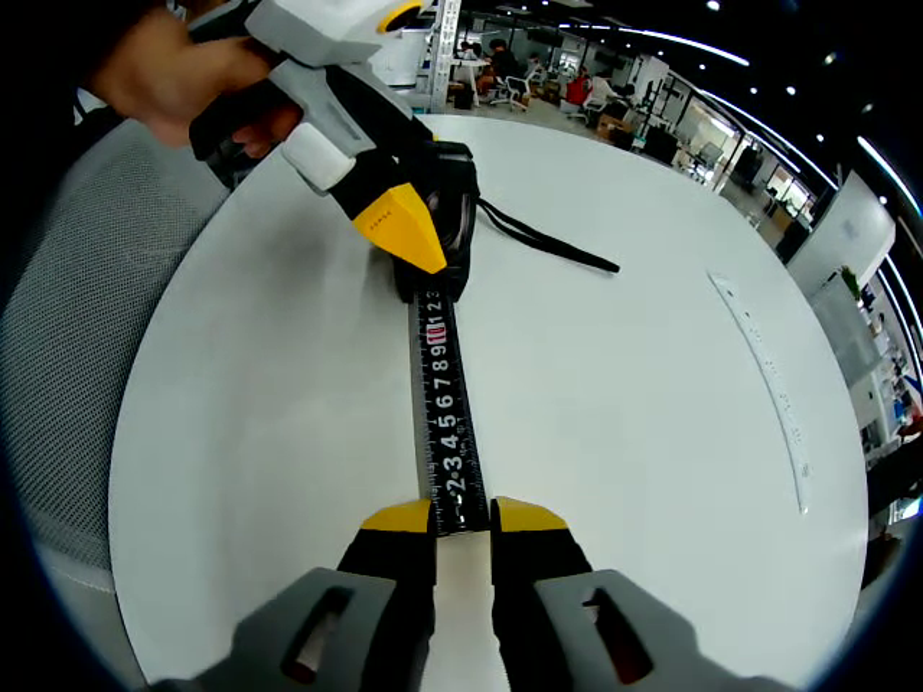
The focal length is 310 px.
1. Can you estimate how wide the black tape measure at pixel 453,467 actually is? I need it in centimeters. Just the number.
2.2
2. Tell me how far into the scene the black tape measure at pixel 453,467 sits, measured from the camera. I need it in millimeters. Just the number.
123
